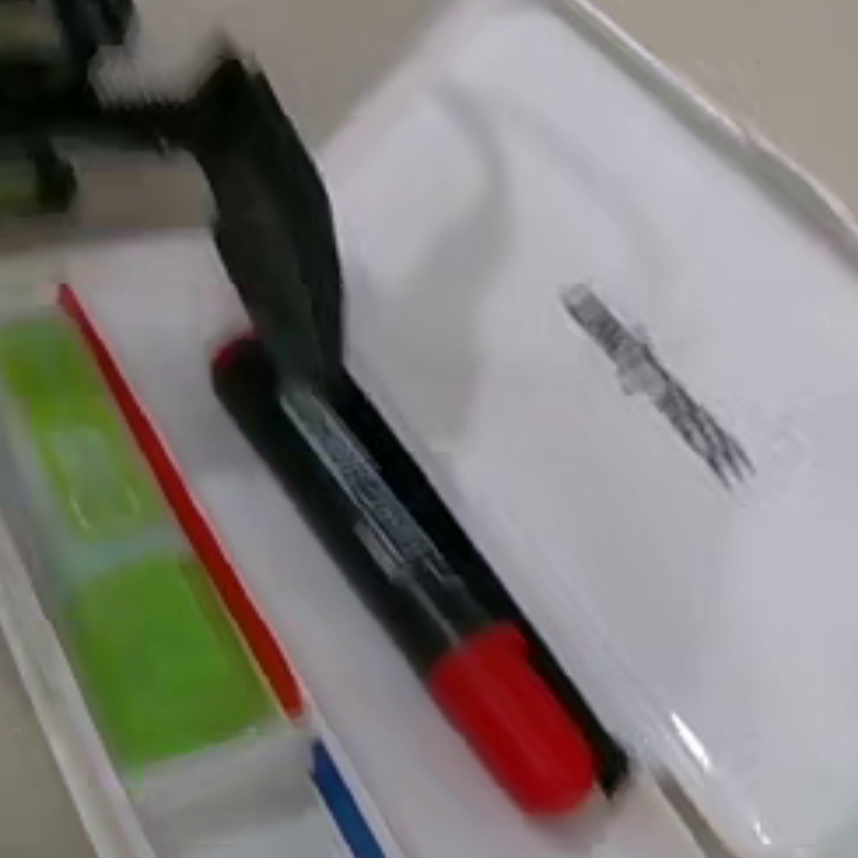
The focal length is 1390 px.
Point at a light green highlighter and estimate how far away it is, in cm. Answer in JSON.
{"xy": [169, 677], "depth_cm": 23.8}
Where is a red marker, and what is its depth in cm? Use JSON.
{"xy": [474, 660], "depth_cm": 24.5}
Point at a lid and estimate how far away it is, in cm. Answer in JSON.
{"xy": [684, 397], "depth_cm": 27.1}
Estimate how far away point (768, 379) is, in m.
0.261
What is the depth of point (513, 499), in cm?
27.6
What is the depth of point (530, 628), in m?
0.254
